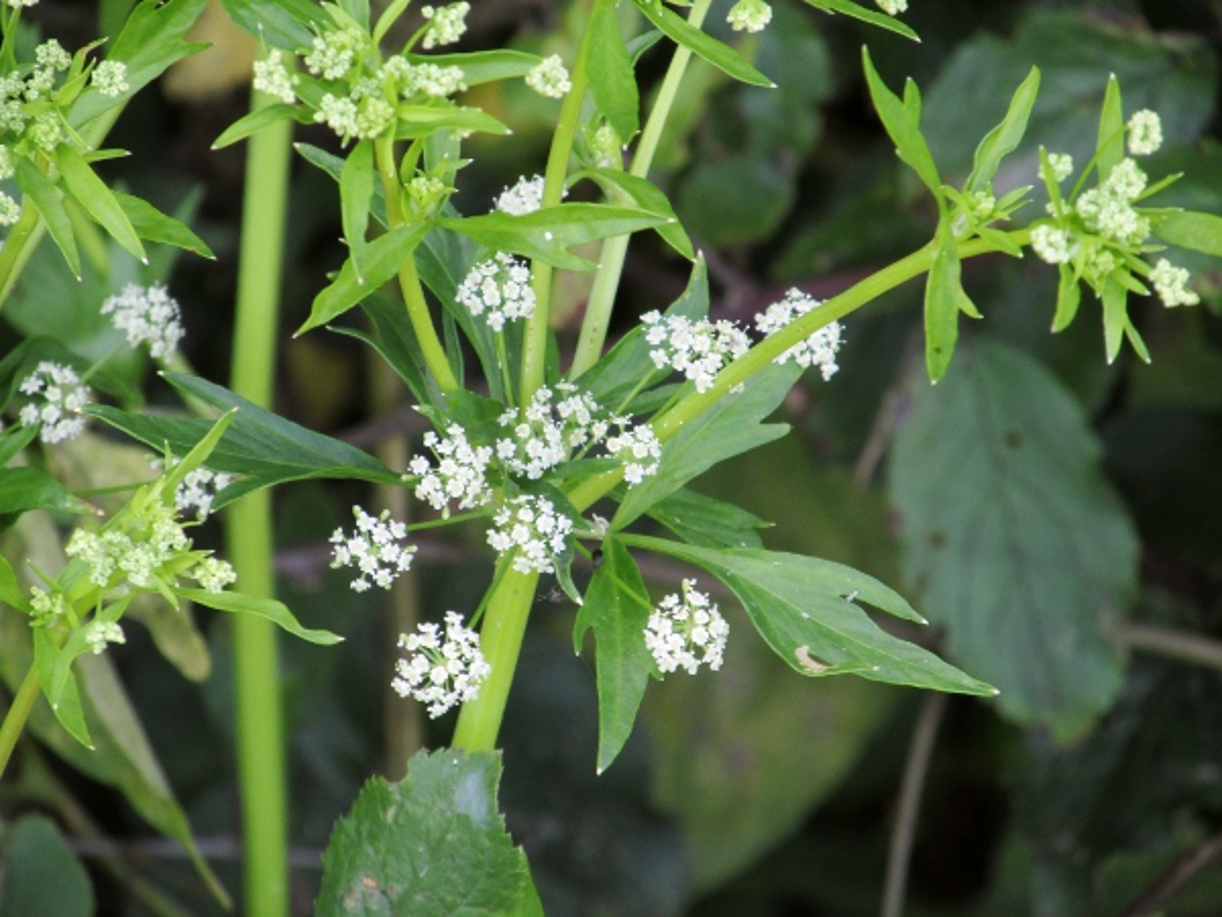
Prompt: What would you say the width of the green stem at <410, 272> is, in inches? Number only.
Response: 0.1

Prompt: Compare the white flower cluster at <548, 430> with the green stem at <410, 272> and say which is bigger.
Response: green stem

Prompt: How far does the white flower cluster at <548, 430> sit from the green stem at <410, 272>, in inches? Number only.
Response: 1.3

